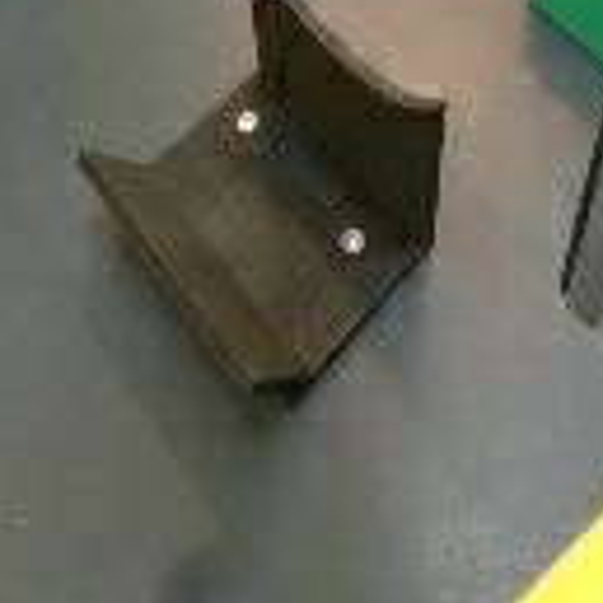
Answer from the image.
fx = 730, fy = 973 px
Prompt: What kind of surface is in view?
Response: It is a flat, smooth, dark grey surface, like a tabletop.

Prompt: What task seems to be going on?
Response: It isn't clear, but the camera is looking down at an empty black holder, perhaps to place something in it.

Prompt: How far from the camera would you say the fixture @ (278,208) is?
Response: I'd say 345 millimetres.

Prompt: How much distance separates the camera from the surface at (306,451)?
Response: Roughly 303 millimetres.

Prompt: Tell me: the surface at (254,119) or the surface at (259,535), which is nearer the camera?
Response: The surface at (259,535) is closest.

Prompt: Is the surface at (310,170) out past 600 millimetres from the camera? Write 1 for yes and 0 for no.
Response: 0

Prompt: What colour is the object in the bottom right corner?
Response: Bright yellow

